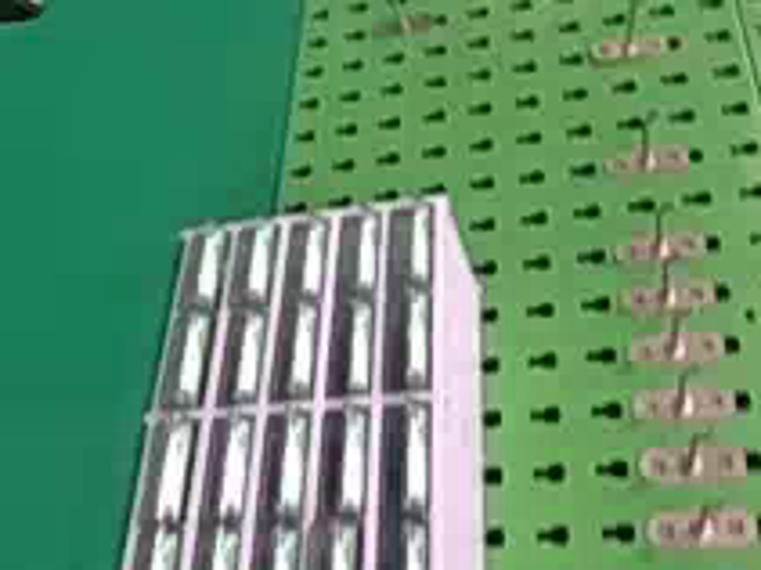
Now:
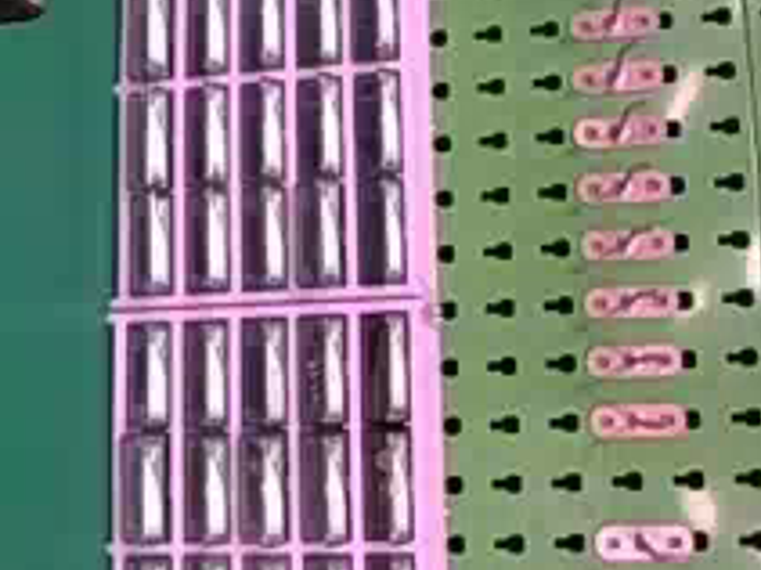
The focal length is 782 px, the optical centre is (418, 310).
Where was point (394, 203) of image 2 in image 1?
[419, 551]
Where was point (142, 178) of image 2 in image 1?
[154, 512]
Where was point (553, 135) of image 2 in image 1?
[616, 467]
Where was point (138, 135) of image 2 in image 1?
[158, 466]
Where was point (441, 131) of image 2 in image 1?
[492, 462]
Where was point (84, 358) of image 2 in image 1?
out of view
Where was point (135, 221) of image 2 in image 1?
[139, 562]
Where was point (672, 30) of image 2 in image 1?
[740, 354]
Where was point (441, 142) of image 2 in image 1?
[492, 474]
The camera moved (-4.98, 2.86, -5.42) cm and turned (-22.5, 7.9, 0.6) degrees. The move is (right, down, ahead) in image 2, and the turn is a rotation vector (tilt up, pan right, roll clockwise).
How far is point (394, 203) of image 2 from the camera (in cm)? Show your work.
In image 1: (419, 551)
Lens distortion: small
Corrected for the turn = (419, 551) rotated by (22.5, -7.9, -0.6) degrees = (312, 237)
Disparity in x = 312 - 394 = -82 px
Pixels from centre = 312 - 418 = -106 px
Depth = (focal length * move right - pixels from centre * move ahead) / disparity = (782 * (-4.98) - (-106) * (-5.42)) / (-82) = (-3894.36 - 574.52) / (-82) = -4468.88 / (-82) = 54.5 cm
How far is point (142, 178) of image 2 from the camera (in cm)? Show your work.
In image 1: (154, 512)
Lens distortion: small
Corrected for the turn = (154, 512) rotated by (22.5, -7.9, -0.6) degrees = (35, 205)
Disparity in x = 35 - 142 = -107 px
Pixels from centre = 35 - 418 = -383 px
Depth = (focal length * move right - pixels from centre * move ahead) / disparity = (782 * (-4.98) - (-383) * (-5.42)) / (-107) = (-3894.36 - 2075.86) / (-107) = -5970.22 / (-107) = 55.8 cm
